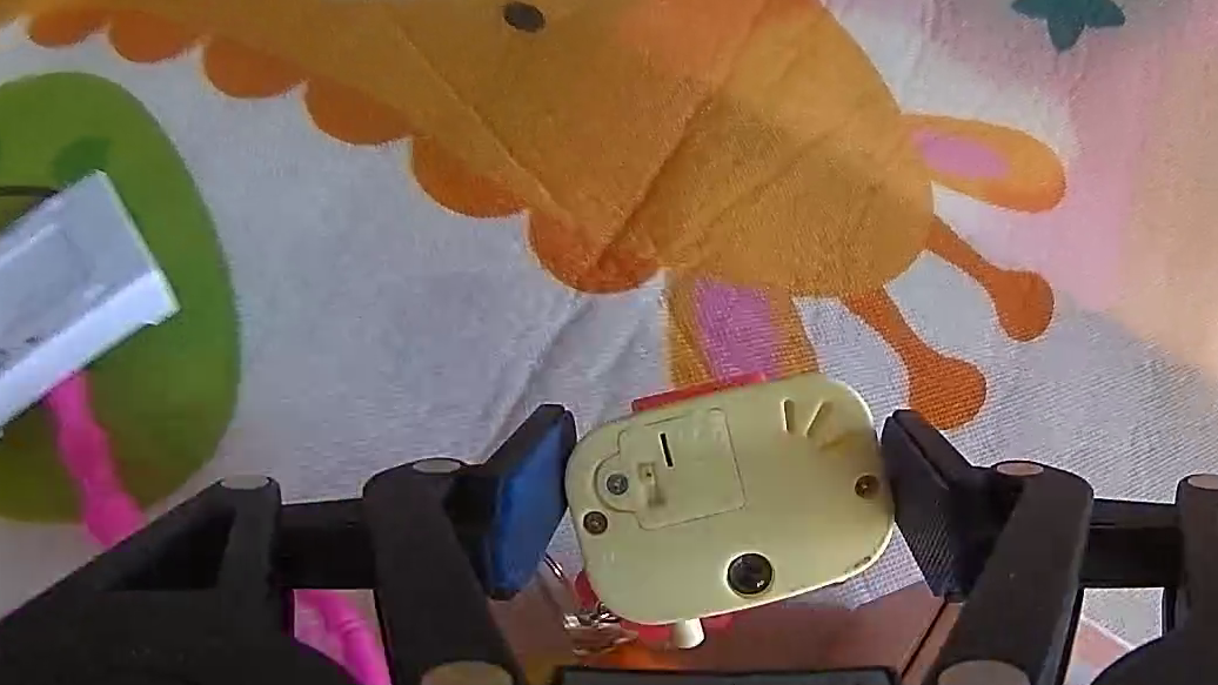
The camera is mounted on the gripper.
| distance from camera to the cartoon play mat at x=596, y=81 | 281 millimetres |
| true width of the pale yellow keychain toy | 45 millimetres |
